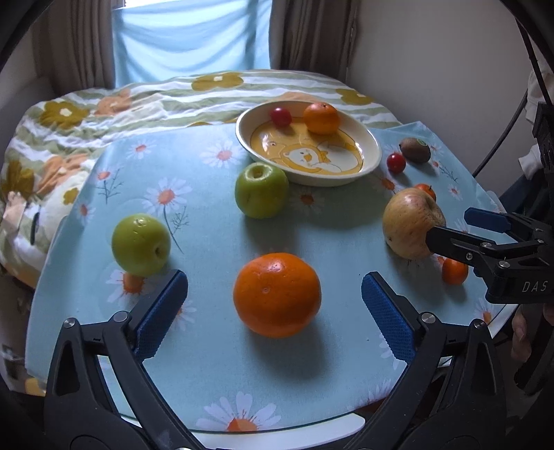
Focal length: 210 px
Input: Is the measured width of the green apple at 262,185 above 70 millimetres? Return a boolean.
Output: False
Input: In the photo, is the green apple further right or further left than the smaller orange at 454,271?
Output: Left
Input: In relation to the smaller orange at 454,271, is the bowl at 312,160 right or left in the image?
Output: Left
